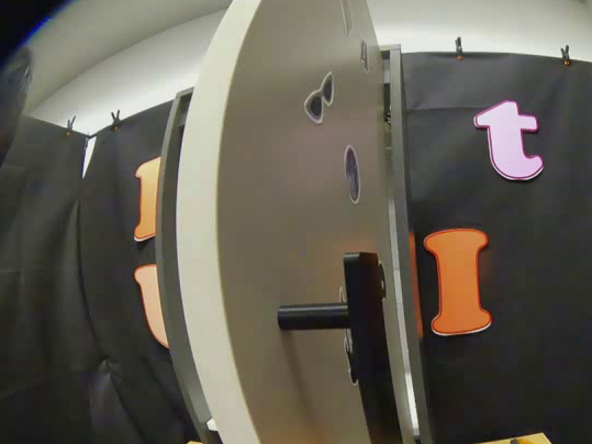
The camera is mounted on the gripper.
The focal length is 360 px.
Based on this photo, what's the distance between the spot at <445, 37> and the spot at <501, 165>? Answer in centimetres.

~45.7 centimetres

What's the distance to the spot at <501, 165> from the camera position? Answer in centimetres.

About 66.0 centimetres.

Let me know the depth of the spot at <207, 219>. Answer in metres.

0.112 metres or so.

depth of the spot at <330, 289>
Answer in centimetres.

I'd say 18.1 centimetres.

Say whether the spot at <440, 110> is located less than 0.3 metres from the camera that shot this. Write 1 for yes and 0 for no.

0

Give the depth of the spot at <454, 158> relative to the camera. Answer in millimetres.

690 millimetres or so.

